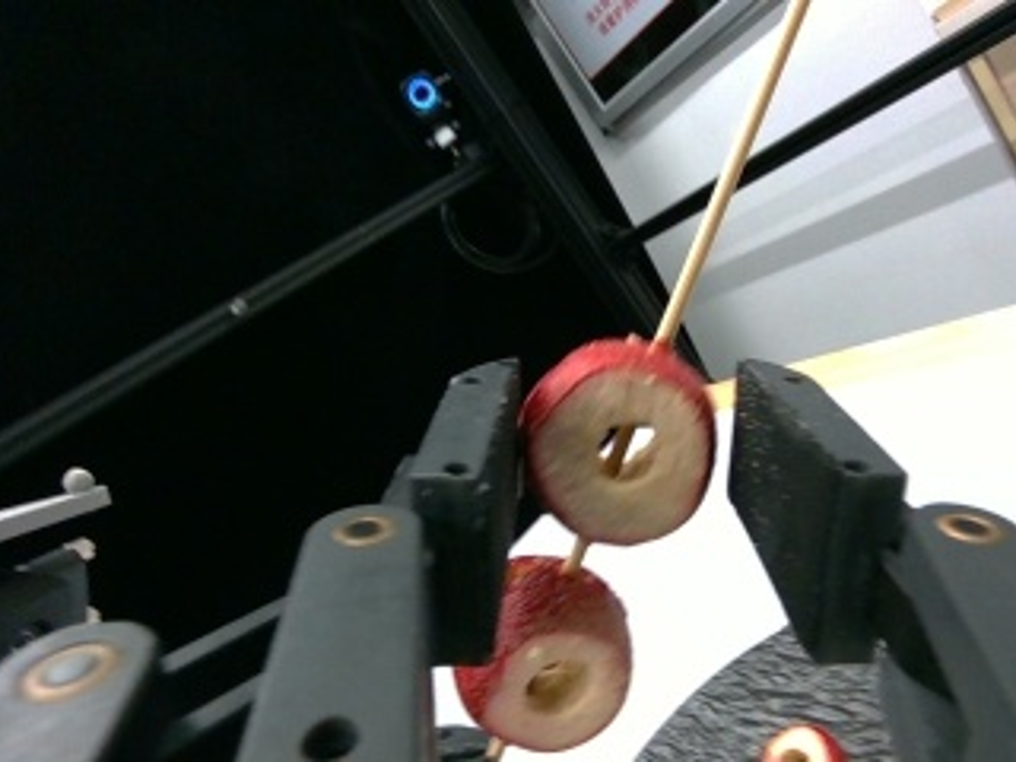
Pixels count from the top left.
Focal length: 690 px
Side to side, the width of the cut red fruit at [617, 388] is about 0.03 metres.
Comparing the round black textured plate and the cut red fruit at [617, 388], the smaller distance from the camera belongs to the cut red fruit.
